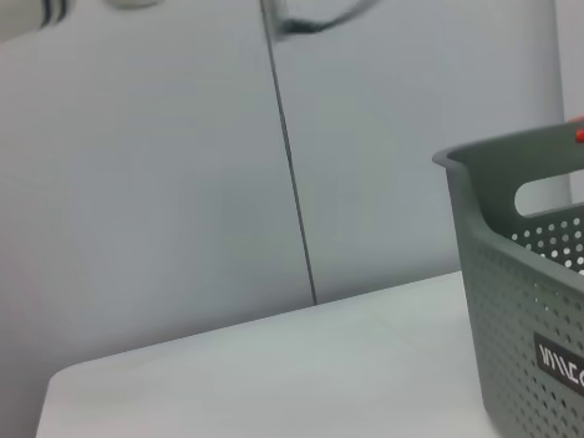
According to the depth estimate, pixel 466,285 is 20.5 in from the camera.
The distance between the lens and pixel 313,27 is 31.3 in.
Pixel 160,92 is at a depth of 31.0 in.
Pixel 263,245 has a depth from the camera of 33.2 in.
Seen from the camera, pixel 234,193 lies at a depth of 32.5 in.
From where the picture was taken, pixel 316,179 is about 33.0 in away.
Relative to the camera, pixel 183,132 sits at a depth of 31.5 in.
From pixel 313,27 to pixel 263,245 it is 9.6 in.
